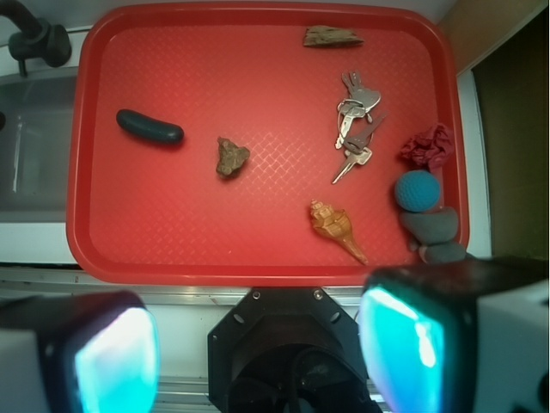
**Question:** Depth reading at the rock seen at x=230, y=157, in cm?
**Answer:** 27.2

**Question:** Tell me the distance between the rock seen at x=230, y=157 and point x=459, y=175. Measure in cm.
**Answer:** 22.7

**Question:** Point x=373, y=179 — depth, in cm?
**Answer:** 29.1

